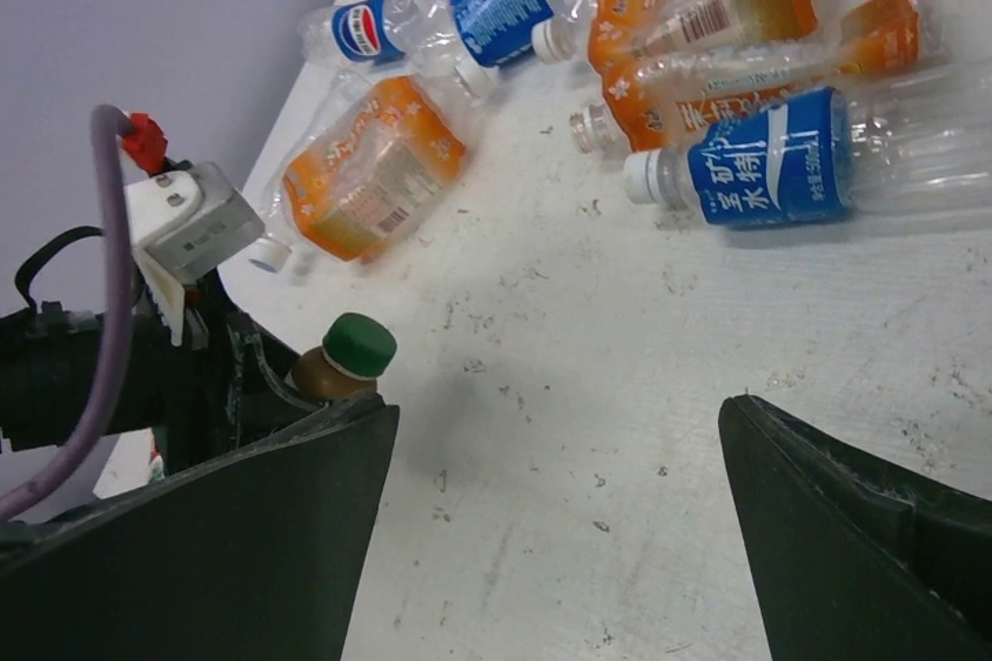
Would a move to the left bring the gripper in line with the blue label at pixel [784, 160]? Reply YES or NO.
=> NO
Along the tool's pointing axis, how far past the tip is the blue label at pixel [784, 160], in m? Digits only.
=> 0.158
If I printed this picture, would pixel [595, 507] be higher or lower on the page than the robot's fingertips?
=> lower
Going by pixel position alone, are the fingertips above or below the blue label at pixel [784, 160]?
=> below
